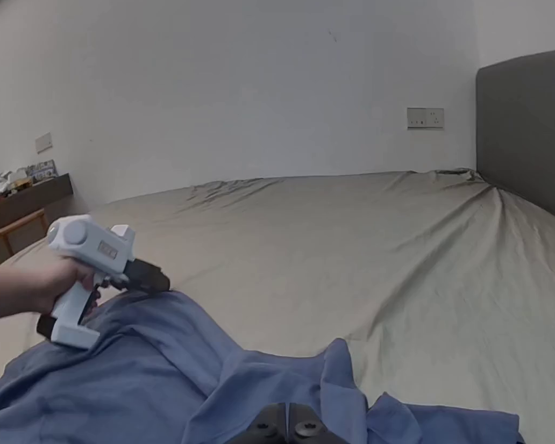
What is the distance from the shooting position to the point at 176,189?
1568 millimetres

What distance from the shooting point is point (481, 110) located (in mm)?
1104

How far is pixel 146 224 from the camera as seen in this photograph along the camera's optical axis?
39.80 inches

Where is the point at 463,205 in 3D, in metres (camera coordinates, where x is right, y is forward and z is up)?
(0.543, 0.791, 0.066)

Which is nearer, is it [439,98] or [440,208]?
[440,208]

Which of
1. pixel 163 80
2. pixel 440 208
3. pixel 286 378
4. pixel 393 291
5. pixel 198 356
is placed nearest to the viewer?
pixel 286 378

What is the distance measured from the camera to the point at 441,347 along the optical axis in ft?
1.00

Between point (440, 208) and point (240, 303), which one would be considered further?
point (440, 208)

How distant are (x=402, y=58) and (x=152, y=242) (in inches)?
49.46

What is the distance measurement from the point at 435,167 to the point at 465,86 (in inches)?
16.92

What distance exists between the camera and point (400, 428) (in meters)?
0.20

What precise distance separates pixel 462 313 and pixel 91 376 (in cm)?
50.0

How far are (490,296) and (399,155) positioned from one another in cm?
106.8

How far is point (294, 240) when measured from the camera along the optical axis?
68.0 centimetres

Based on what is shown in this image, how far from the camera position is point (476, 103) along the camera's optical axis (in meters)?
1.15

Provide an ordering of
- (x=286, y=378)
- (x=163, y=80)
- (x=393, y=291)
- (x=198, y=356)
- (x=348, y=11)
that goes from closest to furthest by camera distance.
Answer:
1. (x=286, y=378)
2. (x=198, y=356)
3. (x=393, y=291)
4. (x=348, y=11)
5. (x=163, y=80)

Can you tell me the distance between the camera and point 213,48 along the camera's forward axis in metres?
1.31

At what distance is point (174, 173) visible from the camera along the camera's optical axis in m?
1.55

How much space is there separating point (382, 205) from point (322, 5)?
997 millimetres

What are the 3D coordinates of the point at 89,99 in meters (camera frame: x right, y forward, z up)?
(-1.073, 1.480, 0.742)

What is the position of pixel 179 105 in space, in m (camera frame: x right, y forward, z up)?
(-0.486, 1.427, 0.594)

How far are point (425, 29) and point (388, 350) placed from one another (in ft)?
4.66

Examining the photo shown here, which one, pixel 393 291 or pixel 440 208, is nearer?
pixel 393 291
